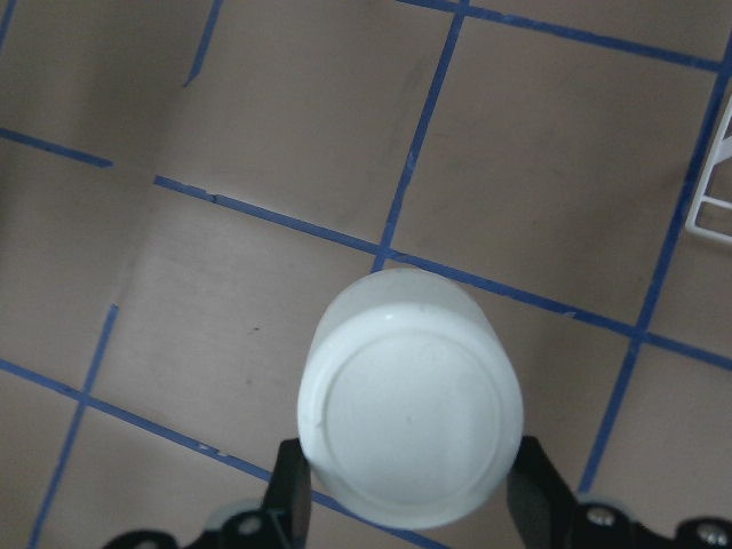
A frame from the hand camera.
1. what is distance of the spot at column 372, row 269 to the camera
approx. 508 mm
2. what is distance of the spot at column 426, row 447 to the camera
approx. 139 mm
3. what is distance of the spot at column 347, row 478 to the camera
approx. 141 mm
4. what is distance of the spot at column 296, row 152 to the camera
approx. 526 mm
5. what is distance of the spot at column 305, row 181 to the camera
approx. 523 mm
6. what is distance of the spot at column 569, row 151 to the camera
approx. 480 mm
7. Give me the range from the camera to the spot at column 220, row 156.
approx. 540 mm
8. Distance of the spot at column 296, row 152 relative to the spot at column 220, row 156?
approx. 81 mm
